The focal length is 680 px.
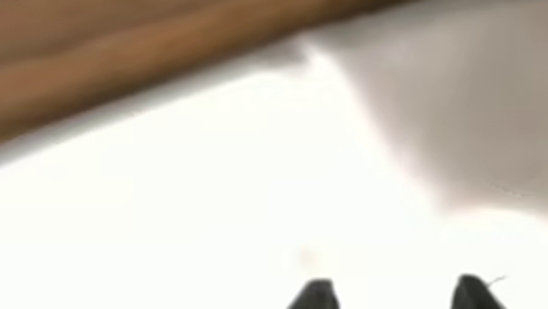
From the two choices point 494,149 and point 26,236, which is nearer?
point 494,149

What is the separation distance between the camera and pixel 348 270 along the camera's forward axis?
0.665 feet

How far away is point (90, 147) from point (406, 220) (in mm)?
104

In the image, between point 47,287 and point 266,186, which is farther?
point 47,287

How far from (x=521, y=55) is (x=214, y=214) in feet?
0.34

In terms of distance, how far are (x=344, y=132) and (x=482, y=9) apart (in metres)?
0.05

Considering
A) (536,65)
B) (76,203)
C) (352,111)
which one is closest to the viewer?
(536,65)

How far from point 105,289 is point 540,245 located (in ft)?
0.45

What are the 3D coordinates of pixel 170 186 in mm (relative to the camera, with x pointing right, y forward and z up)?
(-31, 222, -9)

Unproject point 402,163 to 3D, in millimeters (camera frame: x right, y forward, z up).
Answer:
(37, 192, -3)

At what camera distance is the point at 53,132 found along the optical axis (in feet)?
0.77

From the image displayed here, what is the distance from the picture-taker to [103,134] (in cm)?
22.9

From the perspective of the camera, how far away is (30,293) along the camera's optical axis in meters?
0.25

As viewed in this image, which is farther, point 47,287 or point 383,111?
point 47,287

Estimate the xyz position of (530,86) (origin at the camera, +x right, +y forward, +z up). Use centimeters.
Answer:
(7.0, 17.6, 1.8)

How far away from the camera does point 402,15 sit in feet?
0.61

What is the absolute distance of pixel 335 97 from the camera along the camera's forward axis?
19.7 centimetres

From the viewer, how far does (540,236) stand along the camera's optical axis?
180 millimetres

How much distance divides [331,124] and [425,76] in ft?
0.10

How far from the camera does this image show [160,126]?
0.724 ft

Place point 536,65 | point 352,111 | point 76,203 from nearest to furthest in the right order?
point 536,65 < point 352,111 < point 76,203

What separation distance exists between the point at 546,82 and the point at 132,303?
14.6 centimetres

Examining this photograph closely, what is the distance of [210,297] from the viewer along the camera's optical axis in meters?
0.22
